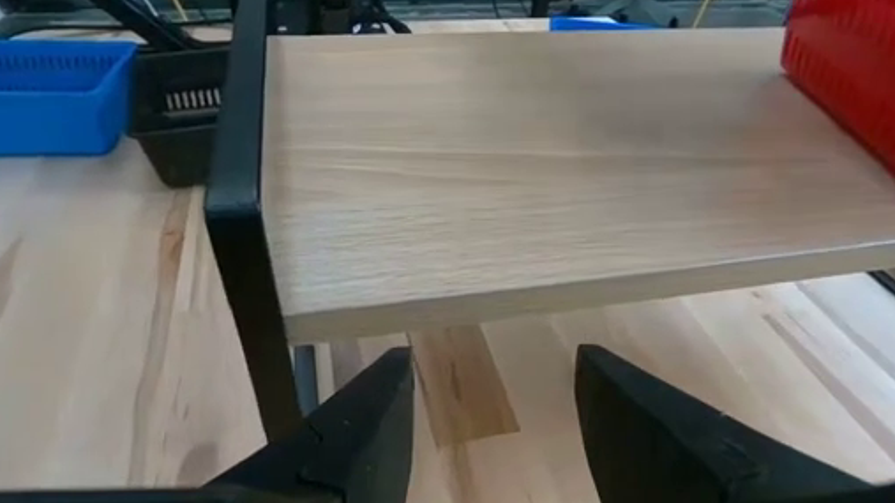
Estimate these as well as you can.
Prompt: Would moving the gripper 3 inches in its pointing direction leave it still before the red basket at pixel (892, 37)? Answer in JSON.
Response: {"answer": true}

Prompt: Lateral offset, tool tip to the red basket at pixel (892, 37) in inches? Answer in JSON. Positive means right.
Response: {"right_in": 5.9}

